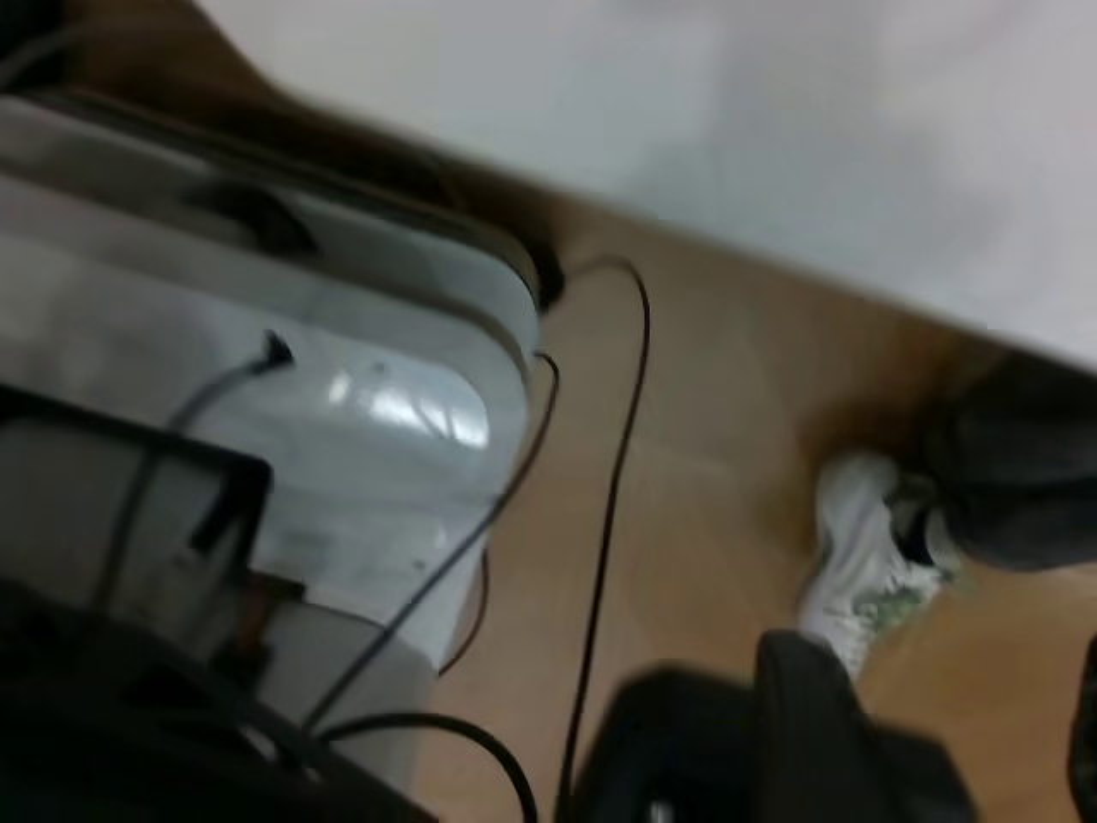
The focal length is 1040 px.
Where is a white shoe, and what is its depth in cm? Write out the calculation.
Position in the image: (866, 590)
Edges: (816, 517), (914, 611)
Apparent size = sqrt((914 - 816)^2 + (611 - 517)^2) = 136 px
Physical size: about 16.3 cm
Distance = focal length * physical size / apparent size = 1040 * 16.3 / 136 = 124.6 cm
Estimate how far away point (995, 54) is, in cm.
35.2
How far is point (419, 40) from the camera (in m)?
0.355
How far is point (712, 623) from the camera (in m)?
1.442
